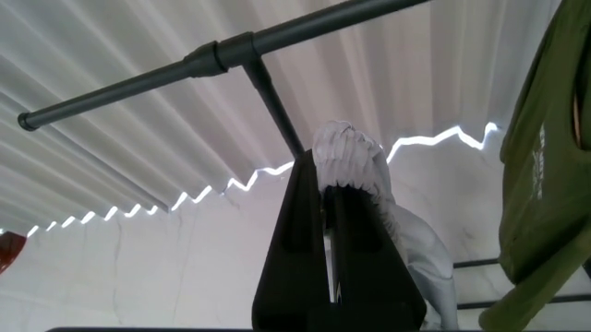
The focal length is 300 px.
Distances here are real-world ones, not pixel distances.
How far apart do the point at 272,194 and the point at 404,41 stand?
0.968 metres

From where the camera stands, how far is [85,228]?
196.2cm

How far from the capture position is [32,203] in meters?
1.778

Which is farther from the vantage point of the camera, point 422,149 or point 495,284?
point 422,149

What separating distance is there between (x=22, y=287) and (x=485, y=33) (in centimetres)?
277.7

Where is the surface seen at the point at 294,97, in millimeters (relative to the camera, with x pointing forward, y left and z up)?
(1263, -4, 302)

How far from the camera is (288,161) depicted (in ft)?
5.276

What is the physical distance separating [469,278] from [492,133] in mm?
701

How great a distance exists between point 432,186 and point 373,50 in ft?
2.204

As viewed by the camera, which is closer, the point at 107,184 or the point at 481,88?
the point at 481,88

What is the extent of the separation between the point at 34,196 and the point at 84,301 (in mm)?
676

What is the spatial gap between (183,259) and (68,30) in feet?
3.704

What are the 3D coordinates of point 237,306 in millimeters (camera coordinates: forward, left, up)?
(1348, 251, -625)

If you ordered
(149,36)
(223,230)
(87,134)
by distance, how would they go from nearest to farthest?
(149,36) < (87,134) < (223,230)

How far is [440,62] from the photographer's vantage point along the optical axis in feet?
3.729

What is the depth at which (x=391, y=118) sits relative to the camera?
1.372 m

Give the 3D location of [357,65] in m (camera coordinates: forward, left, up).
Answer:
(1.141, -0.247, 0.398)

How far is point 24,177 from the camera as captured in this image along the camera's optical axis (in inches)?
61.80

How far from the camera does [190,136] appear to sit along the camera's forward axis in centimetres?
138.0

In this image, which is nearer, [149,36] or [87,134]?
[149,36]

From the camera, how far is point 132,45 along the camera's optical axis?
3.365ft

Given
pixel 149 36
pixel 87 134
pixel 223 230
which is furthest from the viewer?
pixel 223 230

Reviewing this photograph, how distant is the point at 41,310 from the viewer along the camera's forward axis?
1698 mm
